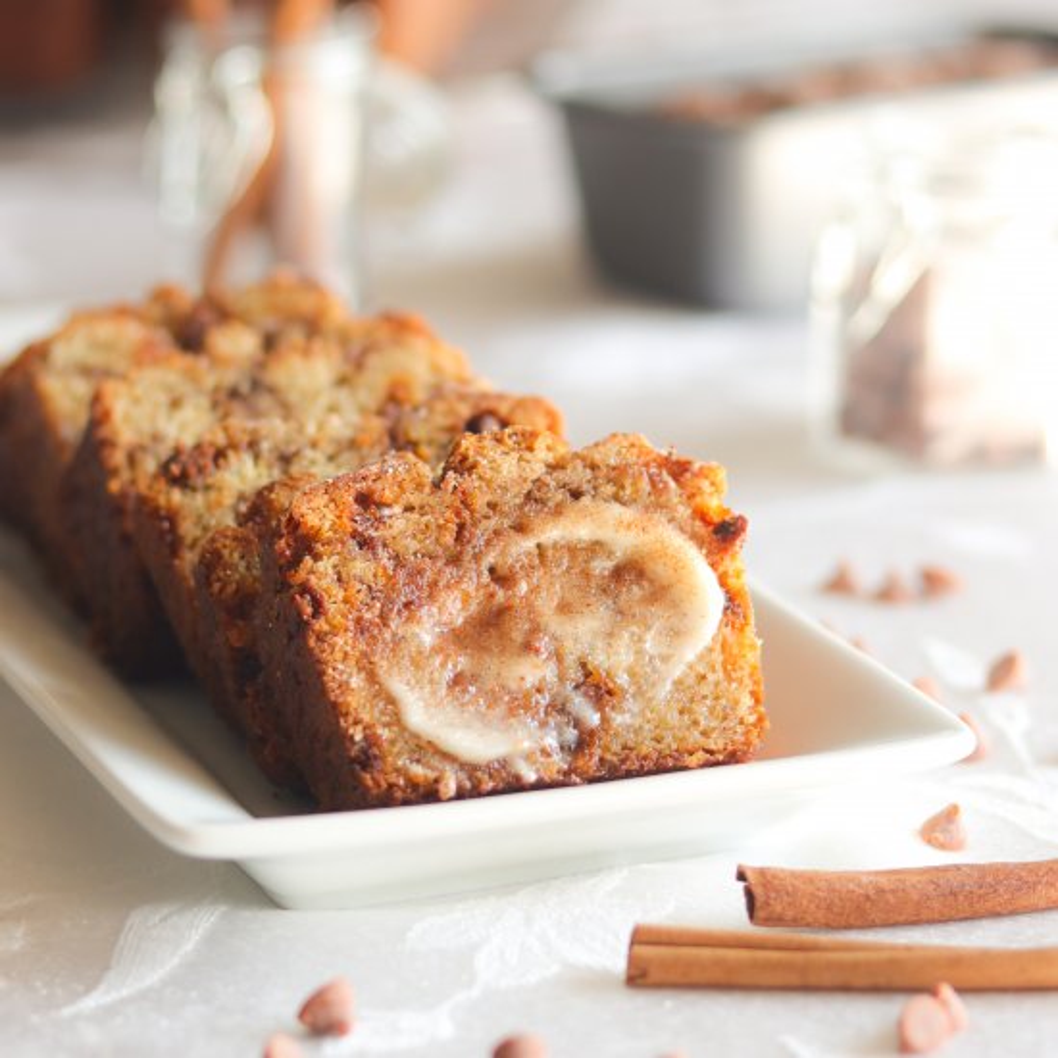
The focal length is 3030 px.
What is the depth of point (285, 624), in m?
0.584
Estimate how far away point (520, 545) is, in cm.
58.6
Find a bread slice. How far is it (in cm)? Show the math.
Position in the image: (506, 622)
Opposite edges: (260, 641), (749, 603)
Size in pixels = √((749 - 260)² + (641 - 603)²) = 490 px
Real size ≈ 9.4 cm
Depth = focal length × real size / size in pixels = 3030 × 9.4 / 490 = 58.1 cm
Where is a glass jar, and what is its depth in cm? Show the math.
Position in the image: (283, 141)
Opposite edges: (160, 191), (437, 95)
Size in pixels = √((437 - 160)² + (191 - 95)²) = 293 px
Real size ≈ 10.2 cm
Depth = focal length × real size / size in pixels = 3030 × 10.2 / 293 = 105.5 cm
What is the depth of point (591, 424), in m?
0.912
